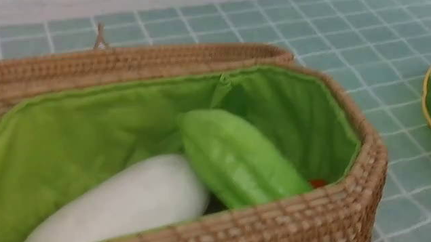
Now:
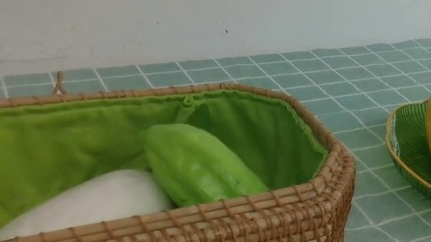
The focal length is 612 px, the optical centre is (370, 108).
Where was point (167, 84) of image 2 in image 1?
[207, 33]
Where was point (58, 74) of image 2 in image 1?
[99, 24]
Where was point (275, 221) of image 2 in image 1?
[305, 225]
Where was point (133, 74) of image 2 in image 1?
[173, 18]
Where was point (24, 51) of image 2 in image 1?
out of view
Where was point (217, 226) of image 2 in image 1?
[249, 233]
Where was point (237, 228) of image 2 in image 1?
[269, 233]
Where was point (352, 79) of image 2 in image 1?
[391, 23]
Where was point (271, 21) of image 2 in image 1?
out of view
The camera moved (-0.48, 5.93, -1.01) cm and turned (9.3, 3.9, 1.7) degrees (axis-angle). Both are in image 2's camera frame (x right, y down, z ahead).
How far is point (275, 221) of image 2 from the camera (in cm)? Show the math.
Same point in image 1: (305, 225)
Lens distortion: small
With the camera's turn undone = (305, 225) rotated by (-9.3, -3.9, -1.7) degrees = (264, 337)
Shift in y = 337 − 221 = 116 px
Pixels from centre = 337 − 108 = 229 px
Depth = (focal length × move down − pixels from centre × move ahead) ÷ shift = (612 × 5.93 − 229 × (-1.01)) ÷ 116 = (3629.16 − (-231.29)) ÷ 116 = 3860.45 ÷ 116 = 33.3 cm
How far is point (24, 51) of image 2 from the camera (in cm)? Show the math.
Same point in image 1: out of view, so can't triangulate
Estimated depth ≈ 69.3 cm
